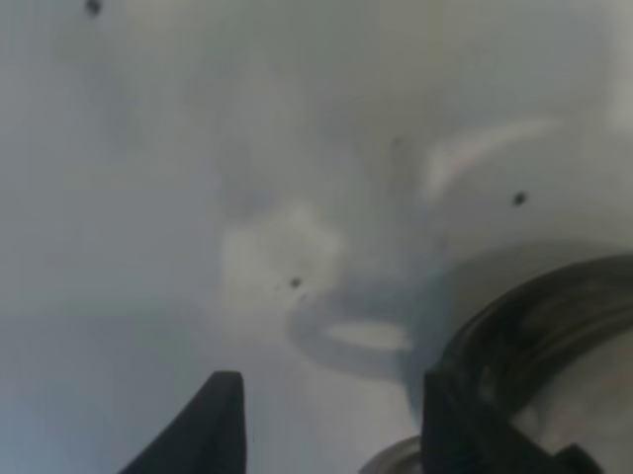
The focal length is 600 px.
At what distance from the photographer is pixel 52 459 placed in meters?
0.214

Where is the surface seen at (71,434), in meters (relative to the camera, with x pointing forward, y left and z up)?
(0.208, 0.083, -0.069)

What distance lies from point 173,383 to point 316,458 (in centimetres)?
5.6

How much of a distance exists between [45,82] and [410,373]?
0.133m

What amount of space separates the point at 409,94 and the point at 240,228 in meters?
0.058

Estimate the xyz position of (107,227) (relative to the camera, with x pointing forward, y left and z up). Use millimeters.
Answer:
(171, 59, 2)

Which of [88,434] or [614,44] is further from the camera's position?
[88,434]

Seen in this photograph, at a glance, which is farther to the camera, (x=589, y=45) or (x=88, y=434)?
(x=88, y=434)

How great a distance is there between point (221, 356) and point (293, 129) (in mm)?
77

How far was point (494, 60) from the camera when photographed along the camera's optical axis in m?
0.145

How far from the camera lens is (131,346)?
189 millimetres

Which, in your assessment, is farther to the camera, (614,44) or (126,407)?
(126,407)

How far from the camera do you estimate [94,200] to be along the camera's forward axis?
6.61 inches

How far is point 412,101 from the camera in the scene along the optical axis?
0.493 ft

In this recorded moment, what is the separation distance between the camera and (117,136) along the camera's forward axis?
0.523ft

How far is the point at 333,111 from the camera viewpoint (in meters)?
0.152

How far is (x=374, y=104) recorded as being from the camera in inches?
5.95

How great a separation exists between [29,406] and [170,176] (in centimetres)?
10.1

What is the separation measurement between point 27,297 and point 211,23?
10.2 centimetres

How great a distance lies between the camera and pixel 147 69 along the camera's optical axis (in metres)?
0.152

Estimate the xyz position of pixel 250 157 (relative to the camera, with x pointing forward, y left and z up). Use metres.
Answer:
(0.159, 0.017, 0.020)
